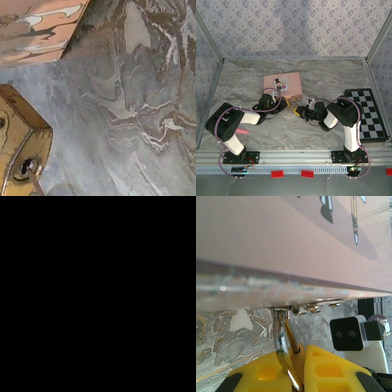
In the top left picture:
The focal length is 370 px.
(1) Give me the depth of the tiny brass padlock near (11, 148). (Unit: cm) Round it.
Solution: 10 cm from the camera.
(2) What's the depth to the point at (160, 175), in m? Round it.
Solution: I'd say 0.13 m.
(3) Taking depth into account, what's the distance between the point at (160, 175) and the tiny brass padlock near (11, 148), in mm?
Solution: I get 56 mm.
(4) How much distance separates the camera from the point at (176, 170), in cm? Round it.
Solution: That's 12 cm.
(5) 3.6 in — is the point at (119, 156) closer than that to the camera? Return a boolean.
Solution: false
